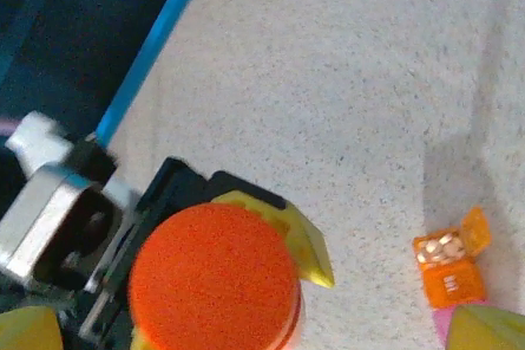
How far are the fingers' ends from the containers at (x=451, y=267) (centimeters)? The separation between the fingertips and the containers at (x=451, y=267) measures 30.5 cm.
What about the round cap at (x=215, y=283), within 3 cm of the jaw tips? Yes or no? no
